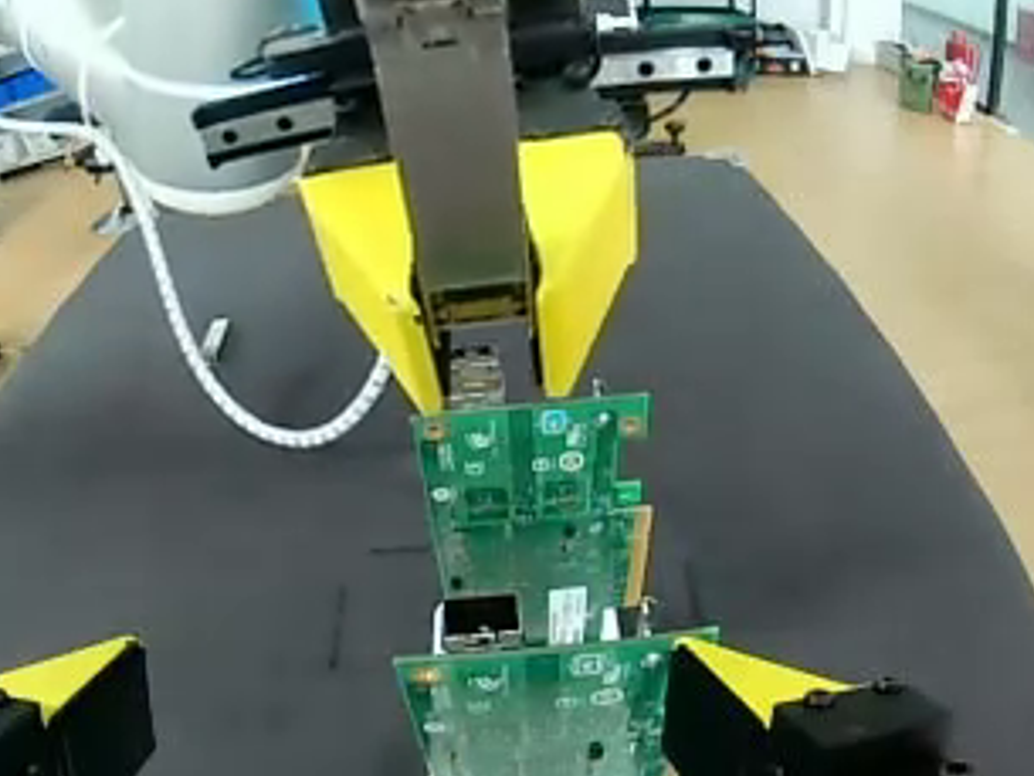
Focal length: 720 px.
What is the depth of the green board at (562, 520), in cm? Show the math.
Physical span ≈ 6.8 cm
Opposite edges: (432, 520), (649, 520)
Apparent span = 649 − 432 = 217 px
Depth = focal length × physical span / apparent span = 720 × 6.8 / 217 = 22.6 cm
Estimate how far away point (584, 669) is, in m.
0.134
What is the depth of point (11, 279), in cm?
268.7
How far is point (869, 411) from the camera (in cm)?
37.1
